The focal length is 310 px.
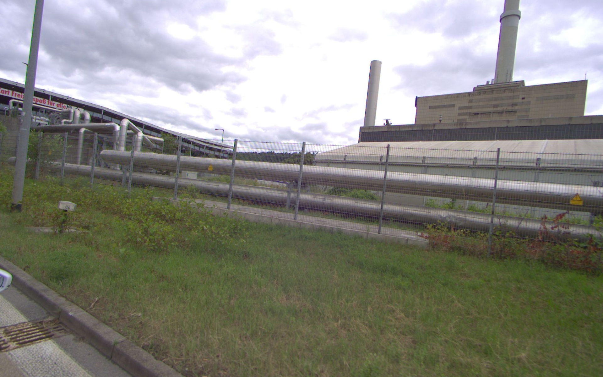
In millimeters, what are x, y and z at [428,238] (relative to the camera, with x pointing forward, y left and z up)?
(8288, -3351, -1078)

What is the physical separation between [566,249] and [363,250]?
421cm

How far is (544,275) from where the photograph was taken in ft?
19.6

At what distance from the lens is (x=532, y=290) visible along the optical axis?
207 inches

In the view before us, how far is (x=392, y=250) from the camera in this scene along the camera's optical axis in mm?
7270

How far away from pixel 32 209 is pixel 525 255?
12.1m

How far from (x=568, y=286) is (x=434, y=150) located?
2654 cm

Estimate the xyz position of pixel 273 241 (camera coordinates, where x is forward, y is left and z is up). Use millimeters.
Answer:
(7344, 705, -1024)

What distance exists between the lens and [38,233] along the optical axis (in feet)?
19.9

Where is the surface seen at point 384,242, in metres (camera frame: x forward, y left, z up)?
(7.98, -2.11, -1.13)

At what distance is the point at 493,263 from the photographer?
260 inches

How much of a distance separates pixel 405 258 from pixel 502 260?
2167 millimetres

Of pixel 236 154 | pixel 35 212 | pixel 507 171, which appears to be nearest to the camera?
pixel 35 212

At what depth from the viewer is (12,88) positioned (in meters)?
78.0

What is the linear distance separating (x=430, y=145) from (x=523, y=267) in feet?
98.8

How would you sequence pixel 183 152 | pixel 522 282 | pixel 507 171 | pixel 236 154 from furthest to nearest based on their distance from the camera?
pixel 507 171 → pixel 183 152 → pixel 236 154 → pixel 522 282

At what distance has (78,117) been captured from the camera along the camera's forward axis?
173 feet

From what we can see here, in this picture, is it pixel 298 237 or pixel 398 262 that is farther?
pixel 298 237

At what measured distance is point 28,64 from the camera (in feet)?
24.7

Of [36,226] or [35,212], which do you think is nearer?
[36,226]

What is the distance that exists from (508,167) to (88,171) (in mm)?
26627

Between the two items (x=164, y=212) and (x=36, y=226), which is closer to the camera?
(x=36, y=226)

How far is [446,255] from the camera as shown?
23.7 ft
